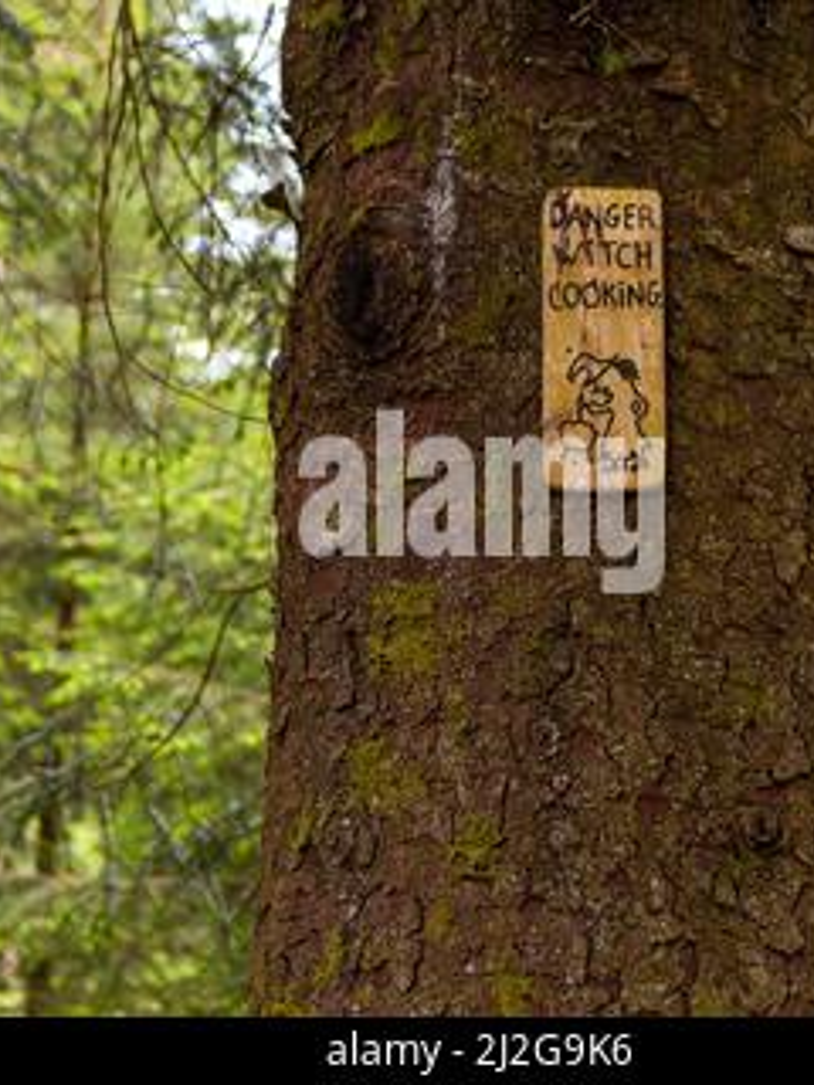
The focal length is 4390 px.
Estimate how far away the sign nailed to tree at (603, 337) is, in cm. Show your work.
Opposite edges: (628, 187), (628, 455)
True size ≈ 21.8 cm
Apparent size = 455 - 187 = 268 px
Depth = focal length * true size / apparent size = 4390 * 21.8 / 268 = 357.1 cm
